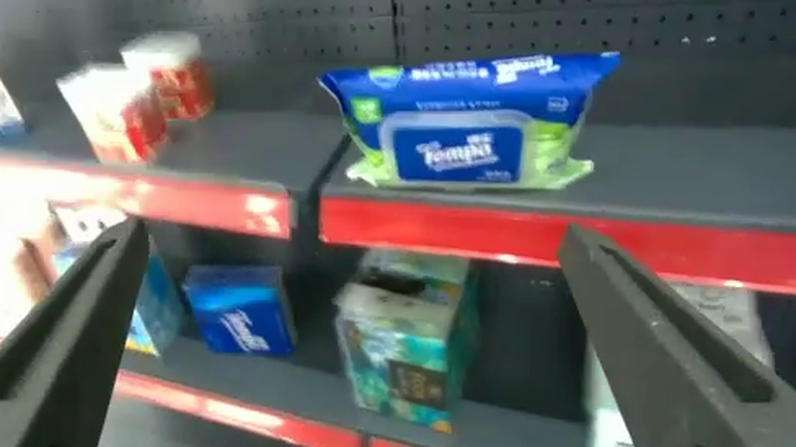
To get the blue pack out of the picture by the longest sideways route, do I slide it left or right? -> Right
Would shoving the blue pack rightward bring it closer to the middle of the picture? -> Yes
